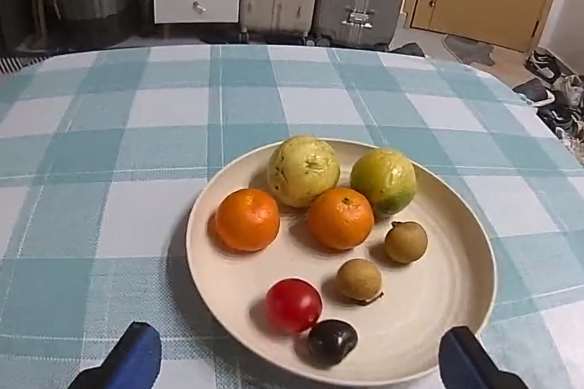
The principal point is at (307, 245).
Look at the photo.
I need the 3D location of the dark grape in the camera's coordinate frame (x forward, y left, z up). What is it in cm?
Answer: (20.2, -1.7, -6.5)
